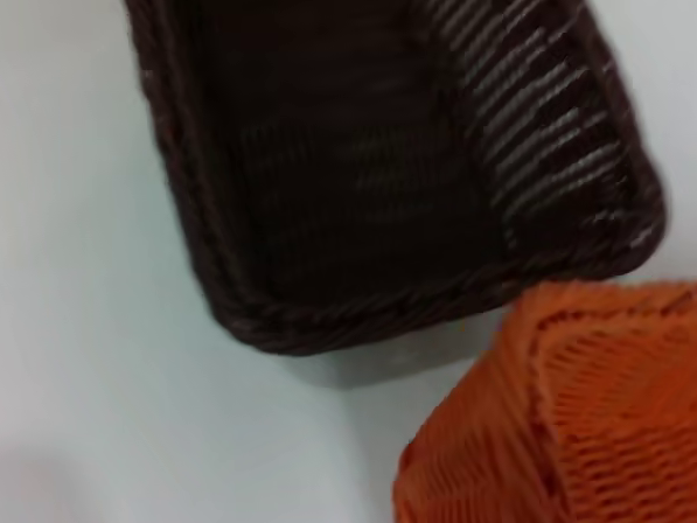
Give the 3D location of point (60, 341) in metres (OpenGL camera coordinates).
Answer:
(-0.129, -0.036, -0.323)

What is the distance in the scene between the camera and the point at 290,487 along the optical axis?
0.32 m

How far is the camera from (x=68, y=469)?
305mm

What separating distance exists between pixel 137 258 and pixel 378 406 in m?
0.14

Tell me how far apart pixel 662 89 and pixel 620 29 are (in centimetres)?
4.8

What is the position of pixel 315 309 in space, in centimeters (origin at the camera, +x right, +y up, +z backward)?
(-1.1, -1.7, -24.2)

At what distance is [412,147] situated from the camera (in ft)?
1.24

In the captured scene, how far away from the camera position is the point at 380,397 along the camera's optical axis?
1.106 ft

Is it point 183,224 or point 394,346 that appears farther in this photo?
point 394,346

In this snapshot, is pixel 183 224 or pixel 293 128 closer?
pixel 183 224

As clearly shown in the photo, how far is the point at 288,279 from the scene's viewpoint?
33.8 centimetres

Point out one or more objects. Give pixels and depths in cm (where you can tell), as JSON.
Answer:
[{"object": "brown basket", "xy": [376, 152], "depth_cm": 37.2}, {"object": "orange basket", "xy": [586, 433]}]

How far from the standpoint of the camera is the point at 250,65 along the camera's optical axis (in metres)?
0.38

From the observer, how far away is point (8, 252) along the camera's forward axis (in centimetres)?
33.3

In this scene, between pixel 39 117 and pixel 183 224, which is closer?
pixel 183 224

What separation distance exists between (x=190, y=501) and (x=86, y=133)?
0.19 meters

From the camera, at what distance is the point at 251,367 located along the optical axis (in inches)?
13.10

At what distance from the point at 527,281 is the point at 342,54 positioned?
18.9cm
